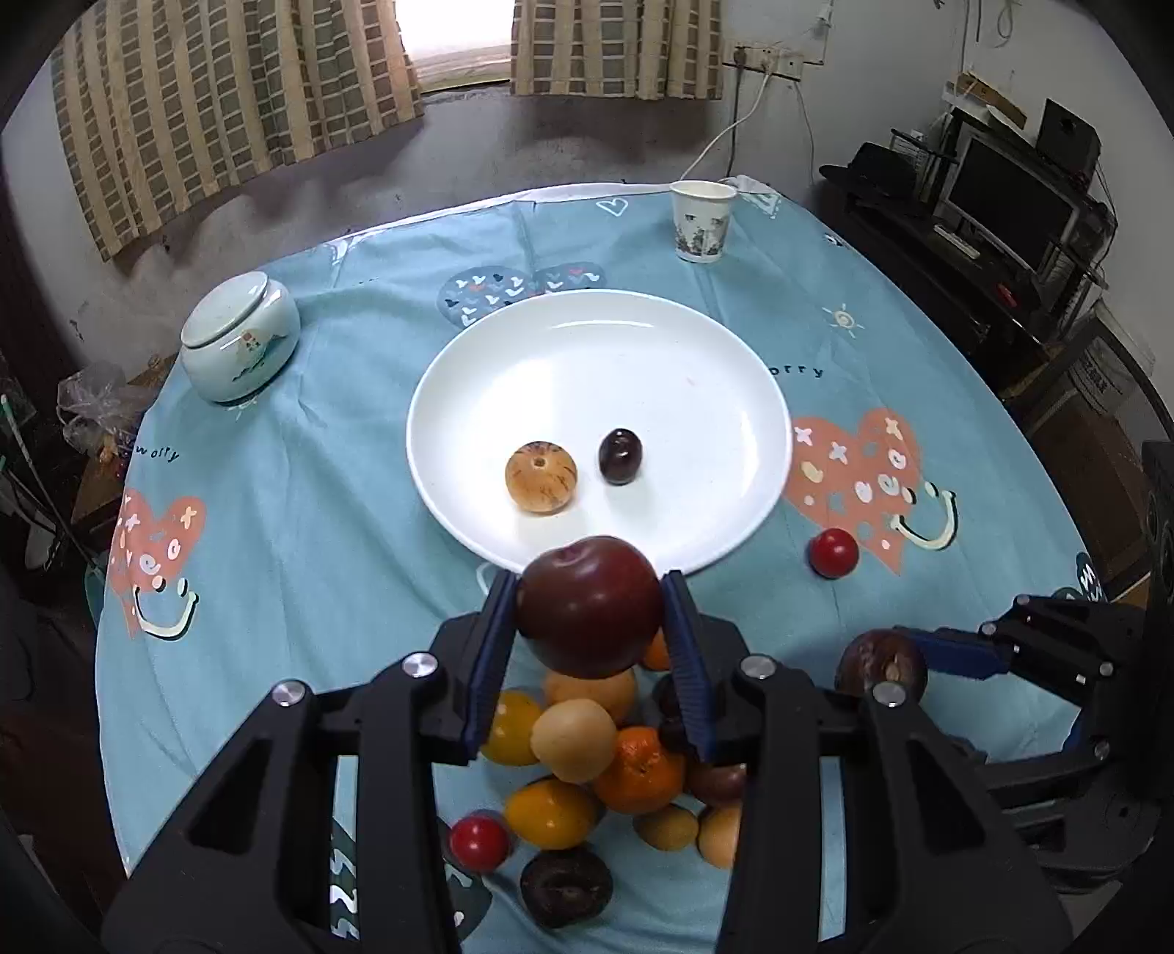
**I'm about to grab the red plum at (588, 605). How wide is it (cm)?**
3.8 cm

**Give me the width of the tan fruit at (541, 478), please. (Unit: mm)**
41 mm

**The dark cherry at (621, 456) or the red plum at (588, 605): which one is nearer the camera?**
The red plum

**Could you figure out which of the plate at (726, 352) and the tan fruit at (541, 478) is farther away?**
The plate

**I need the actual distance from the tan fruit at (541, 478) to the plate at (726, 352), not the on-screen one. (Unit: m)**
0.182 m

